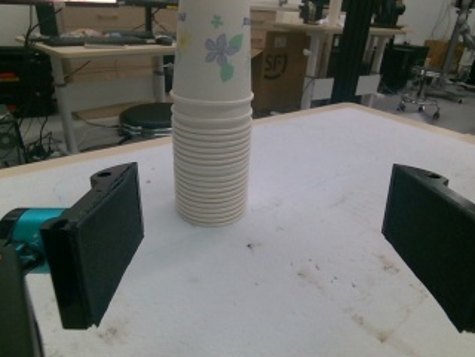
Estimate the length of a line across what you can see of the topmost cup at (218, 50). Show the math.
Real span ≈ 5.6 cm
Edge pixels: (177, 50), (250, 50)
Apparent span = 250 - 177 = 73 px
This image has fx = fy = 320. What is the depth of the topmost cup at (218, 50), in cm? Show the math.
Distance = focal length * real span / apparent span = 320 * 5.6 / 73 = 24.5 cm
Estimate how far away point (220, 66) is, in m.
0.241
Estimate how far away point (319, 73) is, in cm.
235.0
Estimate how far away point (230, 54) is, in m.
0.240
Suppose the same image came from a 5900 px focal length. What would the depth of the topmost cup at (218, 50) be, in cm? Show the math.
Distance = focal length * real span / apparent span = 5900 * 5.6 / 73 = 452.6 cm
